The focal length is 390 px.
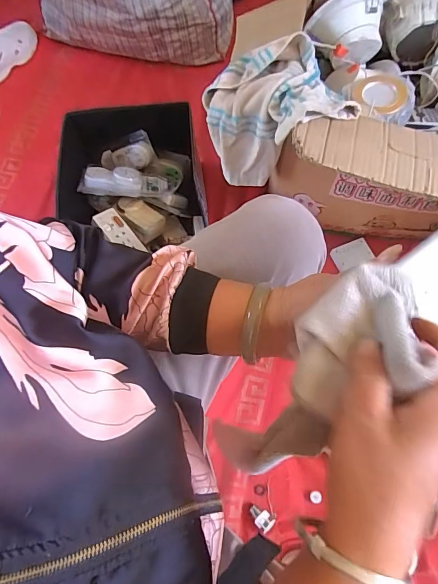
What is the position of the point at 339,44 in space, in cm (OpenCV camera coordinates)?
(23.6, -48.4, 76.3)

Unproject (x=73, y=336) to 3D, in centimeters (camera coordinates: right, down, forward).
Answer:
(-9.3, 2.8, 25.0)

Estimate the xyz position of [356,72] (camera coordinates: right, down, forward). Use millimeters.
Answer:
(272, -432, 769)

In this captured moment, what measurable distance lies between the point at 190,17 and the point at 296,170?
64.3 cm

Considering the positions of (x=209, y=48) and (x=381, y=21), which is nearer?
(x=381, y=21)

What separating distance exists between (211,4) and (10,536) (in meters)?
1.27

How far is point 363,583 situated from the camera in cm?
18.7

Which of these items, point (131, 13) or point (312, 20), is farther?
point (131, 13)

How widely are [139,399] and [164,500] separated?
6.3cm

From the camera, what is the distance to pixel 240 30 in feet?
2.74

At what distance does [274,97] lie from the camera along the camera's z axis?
62.9cm

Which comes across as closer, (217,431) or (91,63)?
(217,431)

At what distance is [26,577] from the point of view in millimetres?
176

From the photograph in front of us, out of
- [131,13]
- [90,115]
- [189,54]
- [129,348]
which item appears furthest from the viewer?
[189,54]

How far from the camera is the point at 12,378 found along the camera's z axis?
20.4 centimetres

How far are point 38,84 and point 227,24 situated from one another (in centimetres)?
61.1

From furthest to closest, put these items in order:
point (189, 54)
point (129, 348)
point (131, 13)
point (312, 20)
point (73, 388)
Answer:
1. point (189, 54)
2. point (131, 13)
3. point (312, 20)
4. point (129, 348)
5. point (73, 388)

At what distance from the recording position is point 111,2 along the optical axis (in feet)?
3.23

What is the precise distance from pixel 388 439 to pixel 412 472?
0.02 m

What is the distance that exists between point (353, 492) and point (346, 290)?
114 mm

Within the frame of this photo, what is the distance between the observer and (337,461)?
0.22 metres

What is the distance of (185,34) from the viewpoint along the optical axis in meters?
1.08

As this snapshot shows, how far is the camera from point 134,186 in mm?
872
